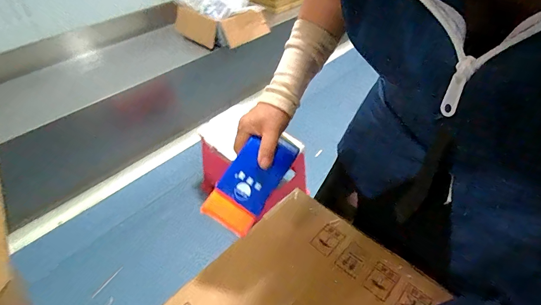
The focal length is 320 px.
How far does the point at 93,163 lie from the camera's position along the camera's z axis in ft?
3.931

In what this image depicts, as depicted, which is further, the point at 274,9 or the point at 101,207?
the point at 274,9

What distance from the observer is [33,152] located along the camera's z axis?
99.8 centimetres

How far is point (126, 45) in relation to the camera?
145.2 cm

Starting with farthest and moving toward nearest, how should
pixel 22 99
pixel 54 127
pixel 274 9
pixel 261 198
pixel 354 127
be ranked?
pixel 274 9 → pixel 22 99 → pixel 54 127 → pixel 354 127 → pixel 261 198

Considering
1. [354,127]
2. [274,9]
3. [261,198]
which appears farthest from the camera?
[274,9]

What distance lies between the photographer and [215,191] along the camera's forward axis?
0.445 meters

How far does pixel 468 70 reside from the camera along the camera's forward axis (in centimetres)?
18.0

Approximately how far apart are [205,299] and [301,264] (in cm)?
15.6

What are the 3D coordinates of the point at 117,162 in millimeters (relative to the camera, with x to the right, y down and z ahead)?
(-612, 41, 1271)

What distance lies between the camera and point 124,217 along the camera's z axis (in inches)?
46.29

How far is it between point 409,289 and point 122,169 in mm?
1155

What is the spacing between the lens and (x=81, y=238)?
1.084m

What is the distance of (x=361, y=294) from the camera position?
479mm

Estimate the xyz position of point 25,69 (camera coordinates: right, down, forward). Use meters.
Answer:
(-1.026, -0.349, 1.327)

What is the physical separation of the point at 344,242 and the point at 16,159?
3.271 ft

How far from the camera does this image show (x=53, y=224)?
1.145 m

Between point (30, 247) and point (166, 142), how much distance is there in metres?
0.587

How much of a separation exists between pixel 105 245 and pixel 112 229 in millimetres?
64

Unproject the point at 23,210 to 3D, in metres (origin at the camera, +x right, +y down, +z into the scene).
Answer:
(-0.811, 0.191, 1.049)

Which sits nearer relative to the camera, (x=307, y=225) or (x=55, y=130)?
(x=307, y=225)

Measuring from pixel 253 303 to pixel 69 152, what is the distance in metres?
0.963
